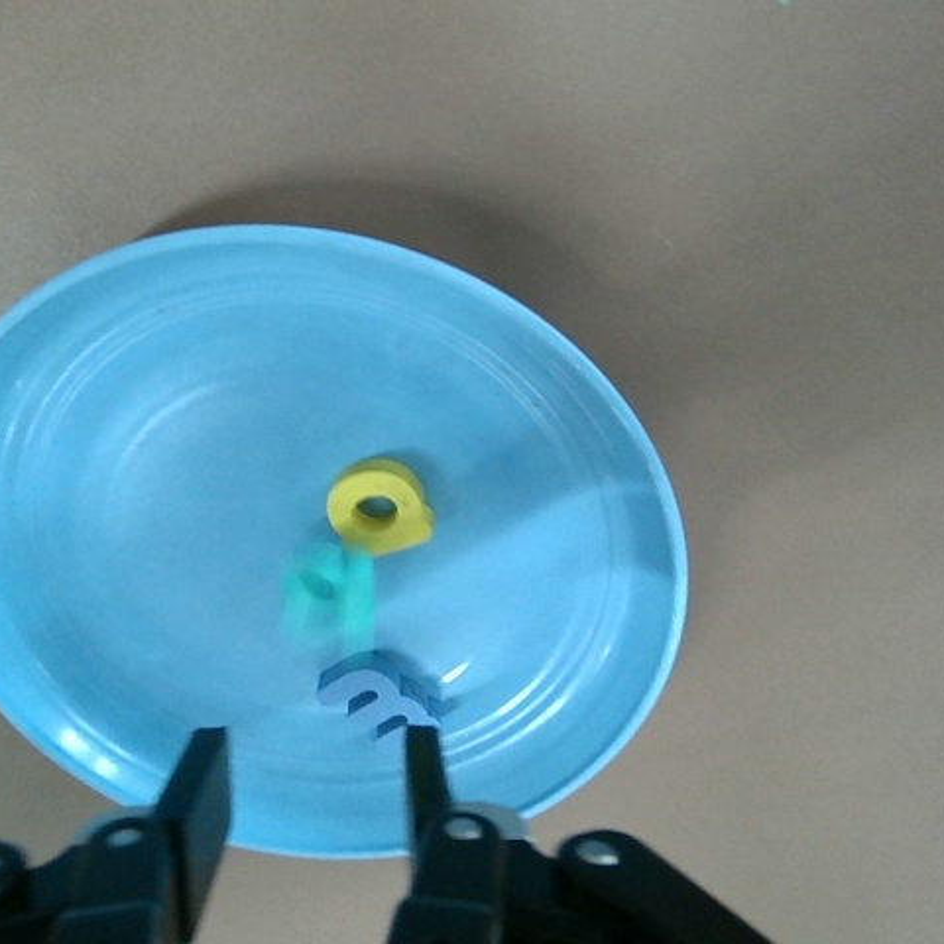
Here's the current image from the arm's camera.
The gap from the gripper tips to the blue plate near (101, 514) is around 93mm.
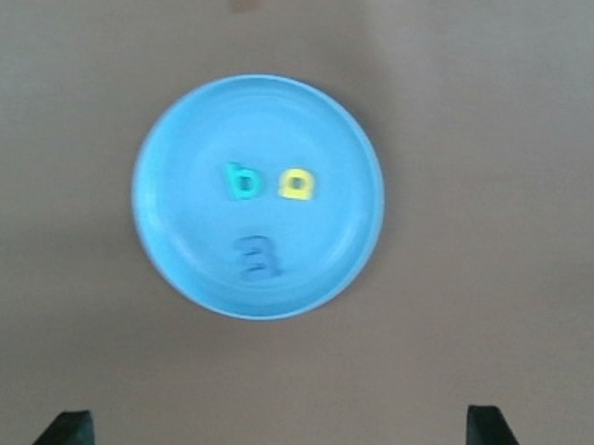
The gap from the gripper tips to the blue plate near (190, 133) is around 372mm.
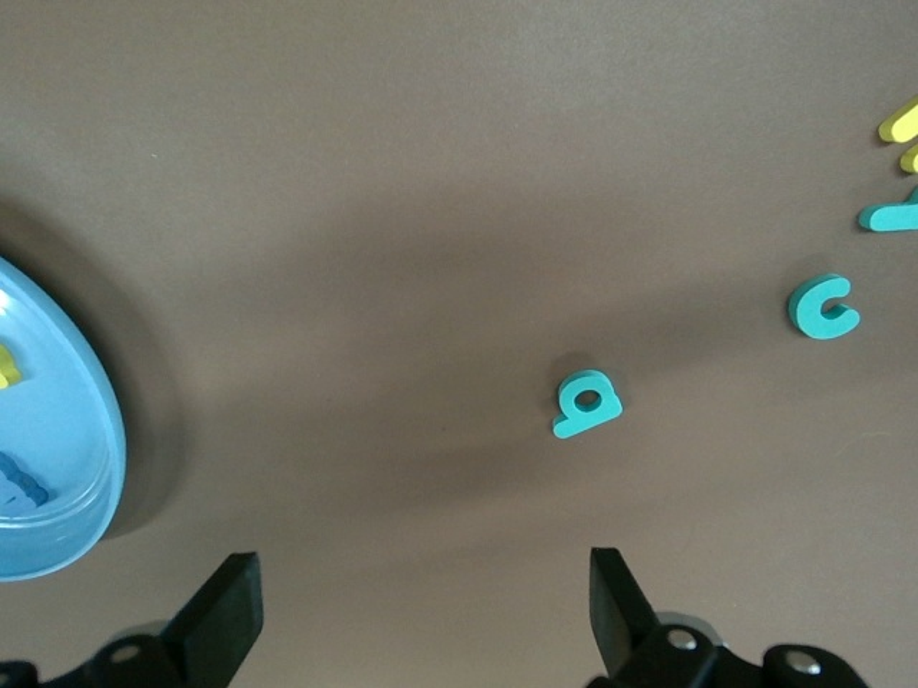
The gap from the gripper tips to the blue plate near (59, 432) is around 221mm.
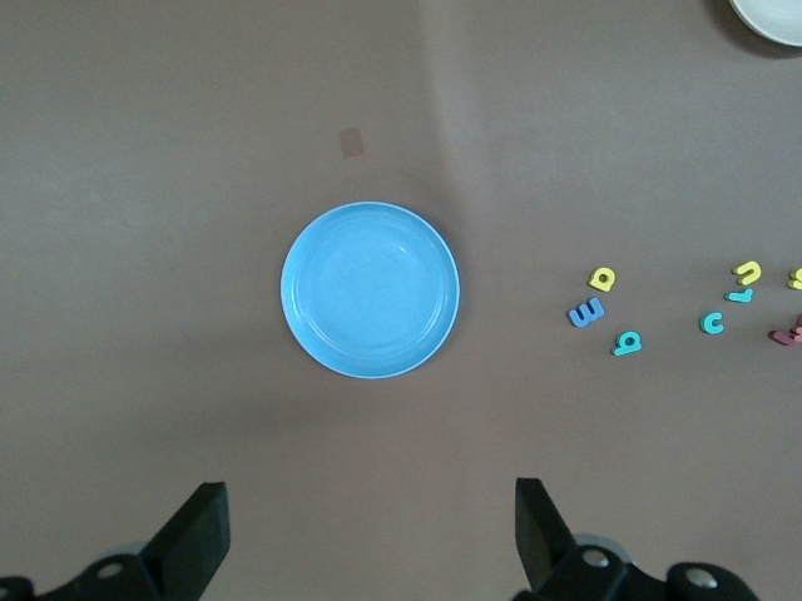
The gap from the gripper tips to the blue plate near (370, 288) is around 402mm.
